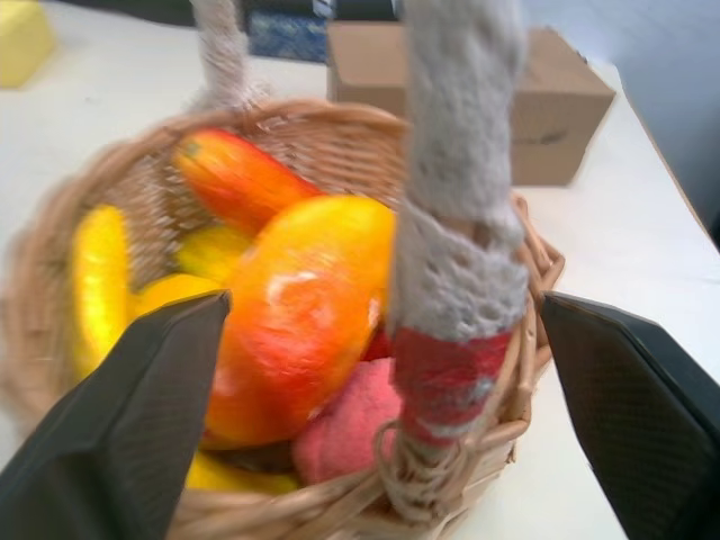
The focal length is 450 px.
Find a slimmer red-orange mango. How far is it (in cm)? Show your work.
Pixel: (237, 181)
Endpoints: (219, 217), (264, 152)
Size in pixels = √((264 - 219)² + (217 - 152)²) = 79 px
Actual size ≈ 3.9 cm
Depth = focal length · actual size / size in pixels = 450 · 3.9 / 79 = 22.2 cm
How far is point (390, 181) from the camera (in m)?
0.255
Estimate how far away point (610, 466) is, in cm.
7.4
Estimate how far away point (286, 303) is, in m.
0.152
